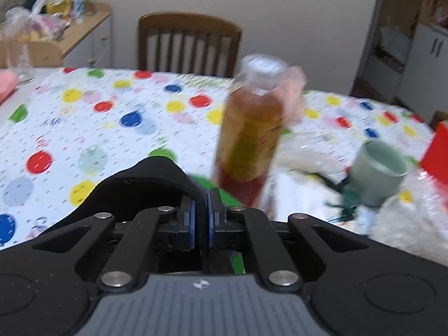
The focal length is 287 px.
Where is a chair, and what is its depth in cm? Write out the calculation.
Location: (189, 43)
Opposite edges: (138, 39), (239, 47)
Size in the image = sqrt((239 - 138)**2 + (47 - 39)**2) = 101 px
True size ~ 43.9 cm
Depth = focal length * true size / size in the image = 287 * 43.9 / 101 = 124.7 cm
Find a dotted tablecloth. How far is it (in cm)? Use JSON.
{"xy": [110, 115], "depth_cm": 49.0}
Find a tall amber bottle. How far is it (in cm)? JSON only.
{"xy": [250, 131], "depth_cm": 26.9}
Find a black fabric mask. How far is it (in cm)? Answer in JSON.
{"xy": [141, 181], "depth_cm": 13.7}
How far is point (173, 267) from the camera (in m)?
0.123
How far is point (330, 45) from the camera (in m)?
1.293
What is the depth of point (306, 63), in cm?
134.2
